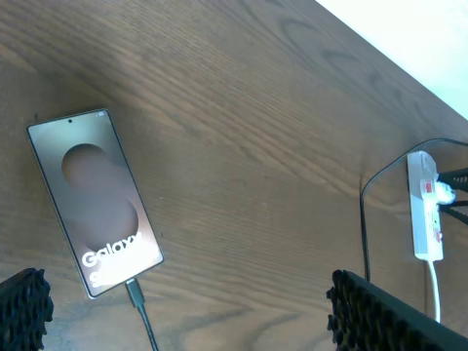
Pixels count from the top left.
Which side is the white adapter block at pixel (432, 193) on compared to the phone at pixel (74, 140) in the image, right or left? Right.
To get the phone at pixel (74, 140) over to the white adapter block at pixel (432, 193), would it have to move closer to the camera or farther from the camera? Farther.
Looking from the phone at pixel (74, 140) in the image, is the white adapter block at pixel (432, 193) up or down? Down.
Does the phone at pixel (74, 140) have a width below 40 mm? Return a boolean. False
